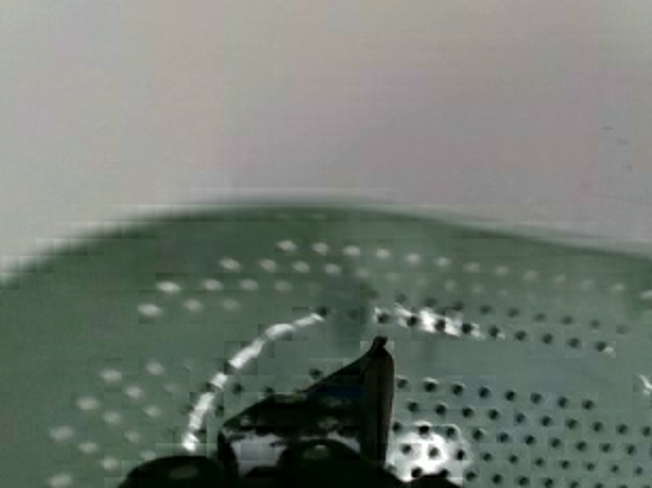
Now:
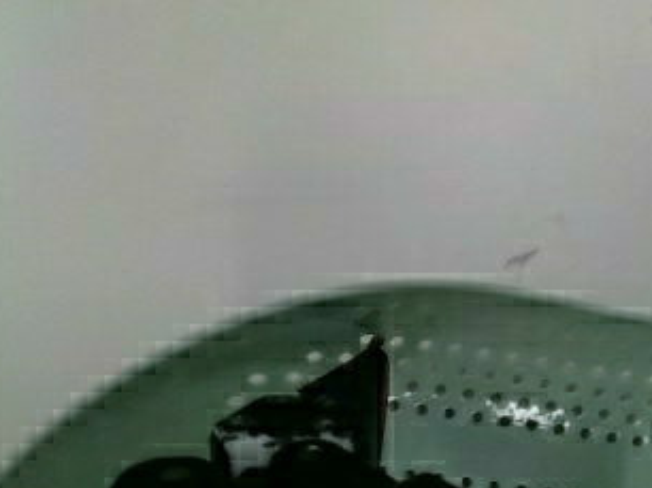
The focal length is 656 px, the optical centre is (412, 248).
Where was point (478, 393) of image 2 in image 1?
out of view
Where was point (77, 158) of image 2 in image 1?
out of view
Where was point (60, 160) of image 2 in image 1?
out of view
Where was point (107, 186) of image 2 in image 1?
out of view
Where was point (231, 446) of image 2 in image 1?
on the gripper
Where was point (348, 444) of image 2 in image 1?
on the gripper
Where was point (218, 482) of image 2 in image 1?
on the gripper
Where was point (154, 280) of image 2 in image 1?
out of view
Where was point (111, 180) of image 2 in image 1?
out of view
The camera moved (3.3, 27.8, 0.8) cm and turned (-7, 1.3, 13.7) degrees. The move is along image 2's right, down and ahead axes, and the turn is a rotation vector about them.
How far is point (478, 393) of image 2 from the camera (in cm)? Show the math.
In image 1: out of view, so can't triangulate
Depth by eye ~ 18.8 cm
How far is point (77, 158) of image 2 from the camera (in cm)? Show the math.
In image 1: out of view, so can't triangulate
Depth by eye ~ 19.3 cm
